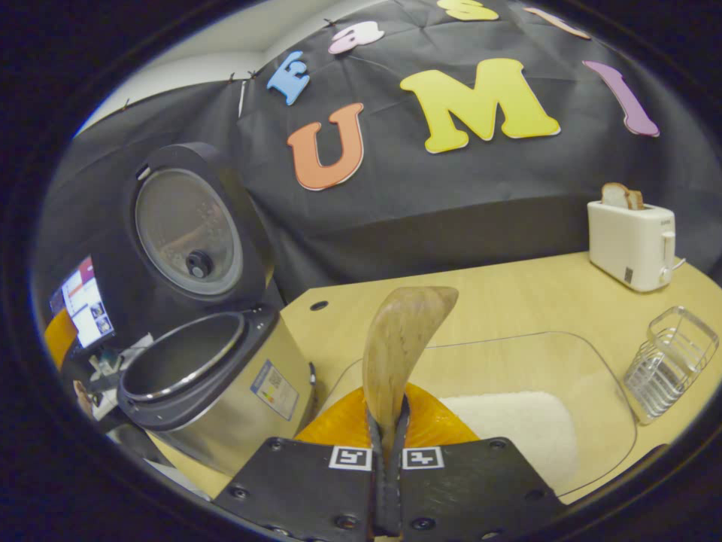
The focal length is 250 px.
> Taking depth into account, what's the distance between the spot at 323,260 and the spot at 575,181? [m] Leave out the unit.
0.858
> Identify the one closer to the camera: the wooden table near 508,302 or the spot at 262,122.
wooden table near 508,302
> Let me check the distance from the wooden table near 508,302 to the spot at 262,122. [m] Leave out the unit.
1.181
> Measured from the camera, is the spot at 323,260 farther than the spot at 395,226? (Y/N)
Y
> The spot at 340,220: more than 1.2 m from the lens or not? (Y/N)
N
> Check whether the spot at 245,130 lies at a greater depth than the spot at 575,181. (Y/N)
Y
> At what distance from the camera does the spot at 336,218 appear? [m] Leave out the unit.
0.807
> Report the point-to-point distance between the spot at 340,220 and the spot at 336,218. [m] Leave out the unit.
0.016
